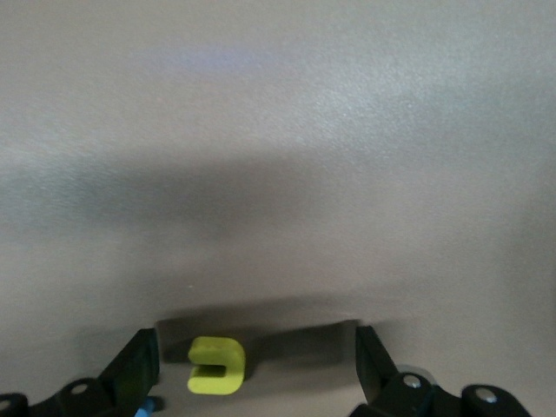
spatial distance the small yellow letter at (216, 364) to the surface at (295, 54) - 5 in
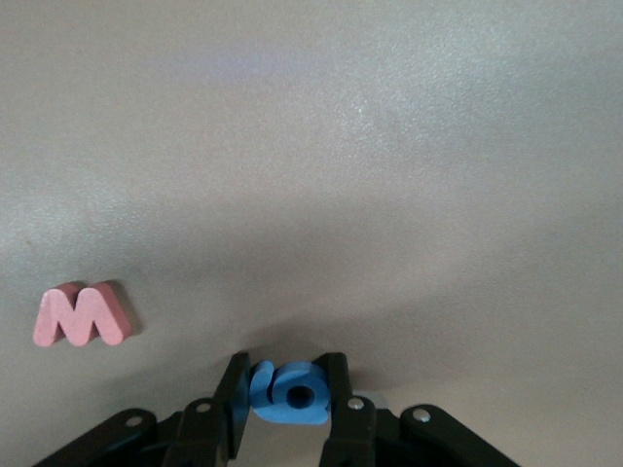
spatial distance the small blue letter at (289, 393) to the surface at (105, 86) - 5 in
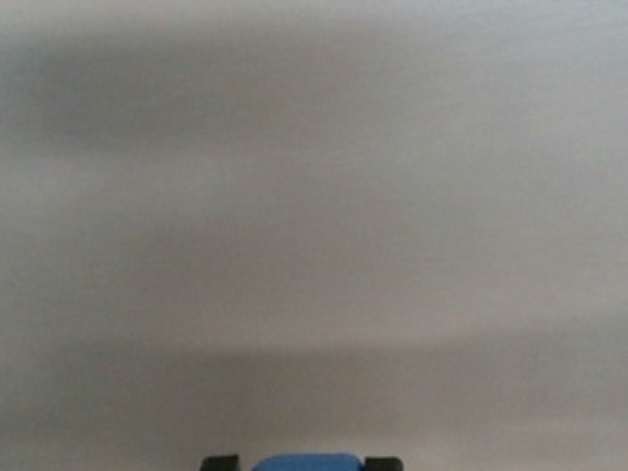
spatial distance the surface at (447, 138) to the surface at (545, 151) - 1 in
